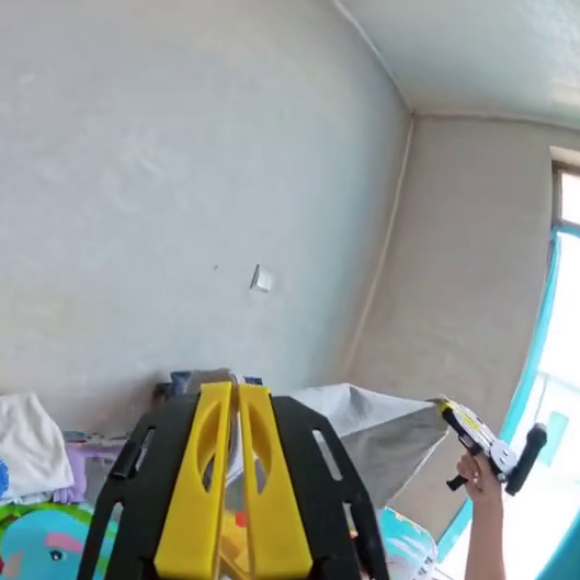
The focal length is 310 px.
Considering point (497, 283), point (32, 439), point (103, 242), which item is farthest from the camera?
point (497, 283)

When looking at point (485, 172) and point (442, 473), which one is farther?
point (485, 172)

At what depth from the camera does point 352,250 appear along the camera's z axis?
2.442 m

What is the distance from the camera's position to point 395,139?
2742 millimetres

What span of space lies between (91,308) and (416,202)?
8.839 ft

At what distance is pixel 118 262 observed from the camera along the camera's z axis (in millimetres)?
1131

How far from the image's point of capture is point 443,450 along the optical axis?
6.521 feet

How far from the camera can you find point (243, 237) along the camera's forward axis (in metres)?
1.608

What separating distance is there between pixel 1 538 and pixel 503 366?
2.860 meters

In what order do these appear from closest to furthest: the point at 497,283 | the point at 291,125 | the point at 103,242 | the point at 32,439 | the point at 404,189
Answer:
the point at 32,439 < the point at 103,242 < the point at 291,125 < the point at 497,283 < the point at 404,189

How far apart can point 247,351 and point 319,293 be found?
0.716m

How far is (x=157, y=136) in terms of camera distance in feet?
3.872

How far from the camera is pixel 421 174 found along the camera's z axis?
2.776 meters

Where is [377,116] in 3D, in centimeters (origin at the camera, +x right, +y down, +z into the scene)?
(75.4, -147.8, 245.0)

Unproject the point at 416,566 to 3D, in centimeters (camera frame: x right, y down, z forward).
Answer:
(50.5, 91.5, 75.7)

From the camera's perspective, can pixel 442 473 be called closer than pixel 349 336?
Yes

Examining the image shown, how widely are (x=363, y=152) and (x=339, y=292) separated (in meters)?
1.107

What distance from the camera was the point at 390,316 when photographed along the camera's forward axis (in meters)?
2.633

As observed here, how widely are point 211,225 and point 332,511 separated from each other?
58.22 inches

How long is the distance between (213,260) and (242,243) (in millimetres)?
199

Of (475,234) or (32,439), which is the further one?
(475,234)

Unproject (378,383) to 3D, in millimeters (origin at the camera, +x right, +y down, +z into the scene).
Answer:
(768, 747, 2503)

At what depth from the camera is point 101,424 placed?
1.098 metres
